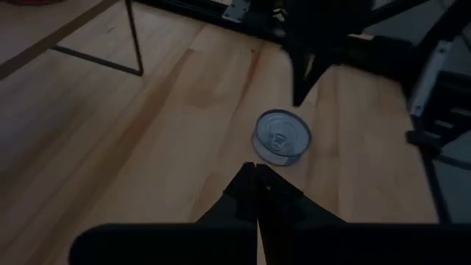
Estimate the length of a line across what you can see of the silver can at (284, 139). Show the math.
Real size ≈ 7.8 cm
Edges: (256, 125), (305, 150)
Apparent size = √((305 - 256)² + (150 - 125)²) = 55 px
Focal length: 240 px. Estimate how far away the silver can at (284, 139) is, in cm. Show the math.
Depth = focal length × real size / apparent size = 240 × 7.8 / 55 = 34.0 cm
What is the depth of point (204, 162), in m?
0.334
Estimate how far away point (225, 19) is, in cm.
54.9
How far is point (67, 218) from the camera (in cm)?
26.3
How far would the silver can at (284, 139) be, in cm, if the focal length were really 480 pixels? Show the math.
Depth = focal length × real size / apparent size = 480 × 7.8 / 55 = 68.1 cm
